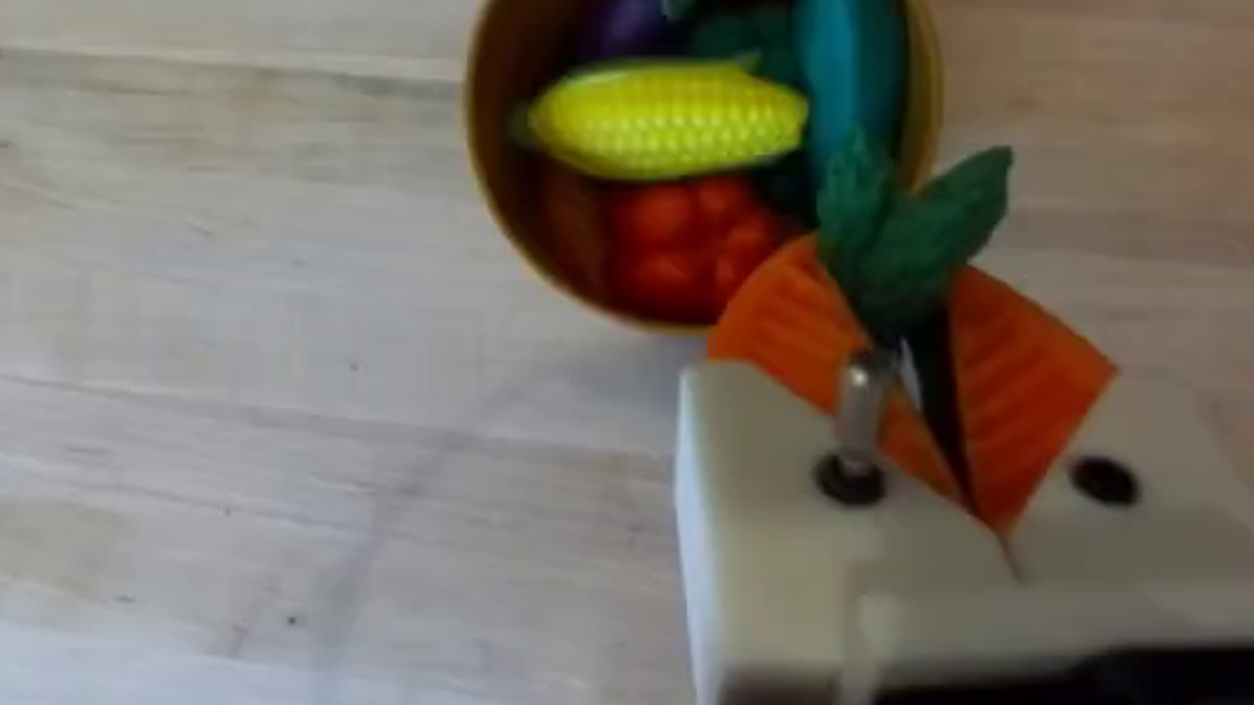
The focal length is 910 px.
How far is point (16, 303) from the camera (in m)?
0.380
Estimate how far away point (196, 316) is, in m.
0.372
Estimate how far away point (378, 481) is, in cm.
34.9
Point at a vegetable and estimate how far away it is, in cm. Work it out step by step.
Position in the image: (648, 118)
Endpoints: (525, 120), (803, 120)
Size in the image = 803 - 525 = 278 px
Real size: about 9.1 cm
Depth = focal length * real size / size in the image = 910 * 9.1 / 278 = 29.8 cm
